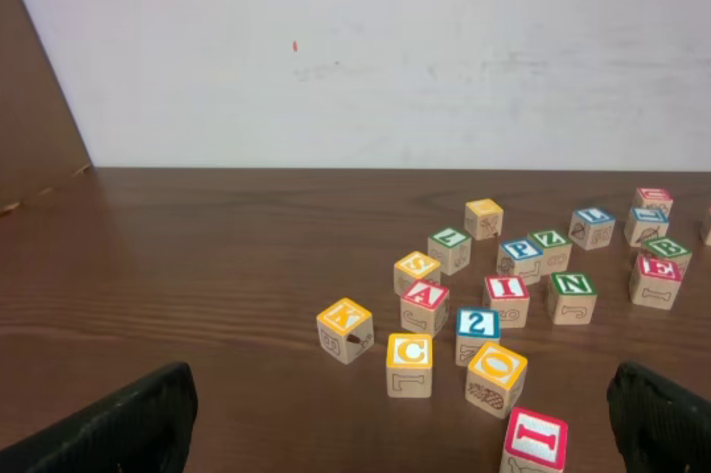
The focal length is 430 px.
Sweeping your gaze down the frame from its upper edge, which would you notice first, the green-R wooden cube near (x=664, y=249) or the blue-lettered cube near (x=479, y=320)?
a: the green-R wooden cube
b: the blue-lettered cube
a
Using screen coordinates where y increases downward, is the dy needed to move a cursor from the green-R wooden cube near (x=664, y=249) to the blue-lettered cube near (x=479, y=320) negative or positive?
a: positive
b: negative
a
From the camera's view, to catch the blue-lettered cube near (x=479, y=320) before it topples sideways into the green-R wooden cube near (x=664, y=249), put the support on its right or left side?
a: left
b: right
b
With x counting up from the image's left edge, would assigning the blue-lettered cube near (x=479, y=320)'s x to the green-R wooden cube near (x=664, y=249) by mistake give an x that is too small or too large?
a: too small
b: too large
a
